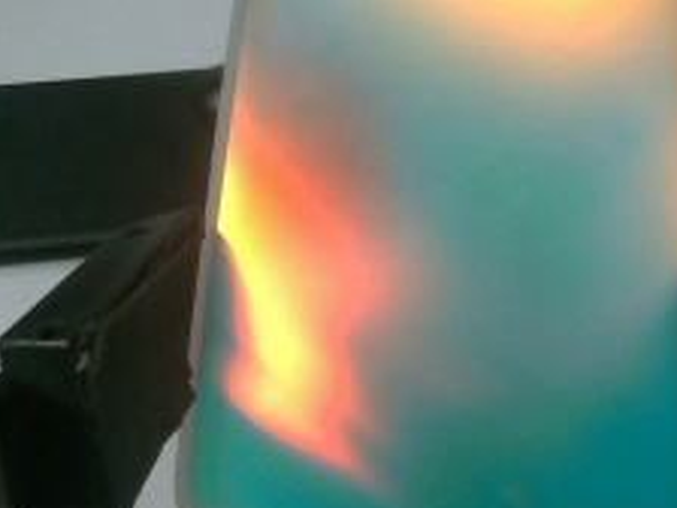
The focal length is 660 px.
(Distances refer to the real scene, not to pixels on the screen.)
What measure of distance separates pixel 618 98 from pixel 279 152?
0.044 m

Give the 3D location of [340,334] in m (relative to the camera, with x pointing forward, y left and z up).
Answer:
(0.080, 0.000, -0.010)

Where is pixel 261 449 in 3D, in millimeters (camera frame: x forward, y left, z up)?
(82, 9, -23)

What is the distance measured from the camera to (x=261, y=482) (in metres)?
0.082

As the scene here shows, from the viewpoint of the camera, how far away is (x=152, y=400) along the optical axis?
0.076m

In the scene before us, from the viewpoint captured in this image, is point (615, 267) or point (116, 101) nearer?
point (615, 267)

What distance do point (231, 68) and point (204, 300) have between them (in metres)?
0.032

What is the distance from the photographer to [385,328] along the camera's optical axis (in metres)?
0.080

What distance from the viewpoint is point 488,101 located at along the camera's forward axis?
82 mm

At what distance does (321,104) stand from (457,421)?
0.141ft

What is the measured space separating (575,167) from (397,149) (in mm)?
22

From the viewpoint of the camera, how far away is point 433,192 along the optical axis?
81 mm

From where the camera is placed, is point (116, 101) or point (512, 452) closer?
point (512, 452)

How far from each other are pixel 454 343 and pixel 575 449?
18mm

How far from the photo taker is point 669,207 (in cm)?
7.7

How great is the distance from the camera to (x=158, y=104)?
251mm

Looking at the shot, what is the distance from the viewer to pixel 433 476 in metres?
0.077

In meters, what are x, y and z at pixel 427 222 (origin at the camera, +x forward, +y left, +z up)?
(0.080, -0.011, 0.004)

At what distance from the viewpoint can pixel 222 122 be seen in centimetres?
8.8

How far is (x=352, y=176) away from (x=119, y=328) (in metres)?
0.033

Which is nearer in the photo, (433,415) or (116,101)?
(433,415)
